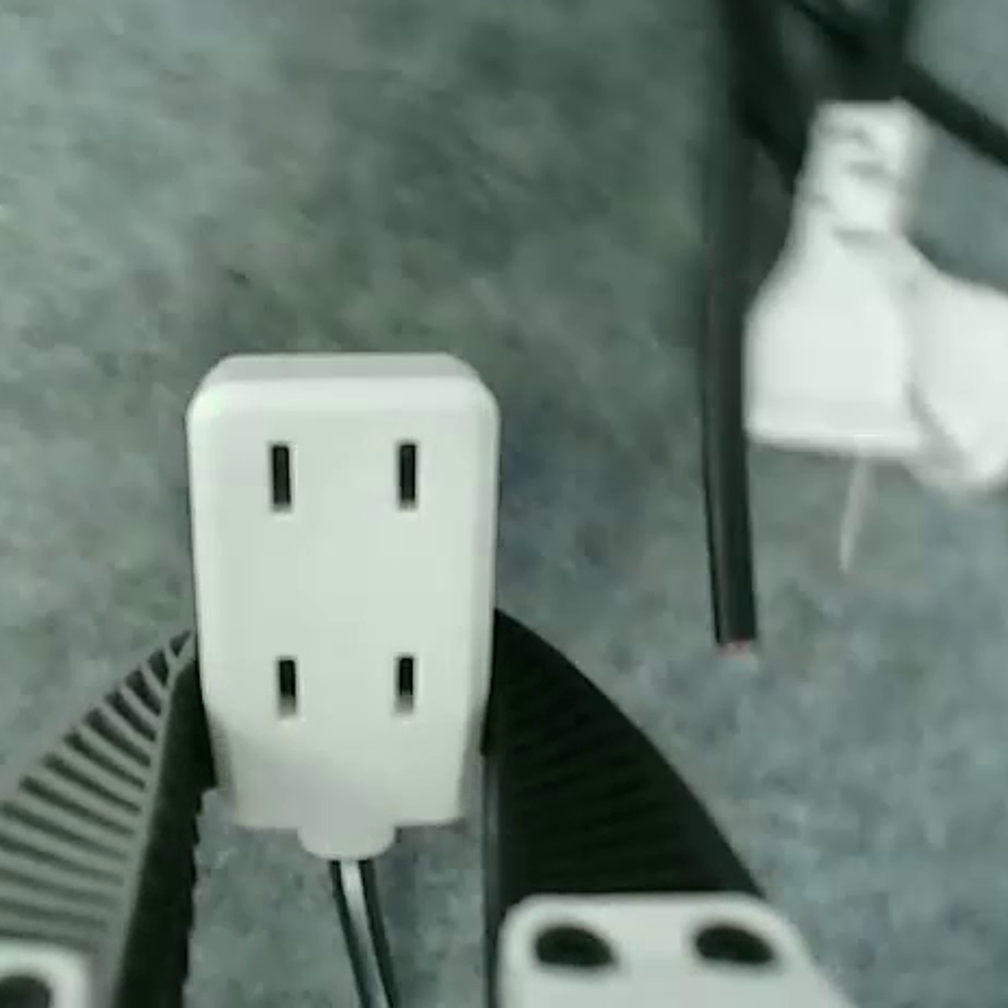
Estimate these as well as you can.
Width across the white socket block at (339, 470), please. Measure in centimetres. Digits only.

3.0

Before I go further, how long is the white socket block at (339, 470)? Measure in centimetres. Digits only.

5.5

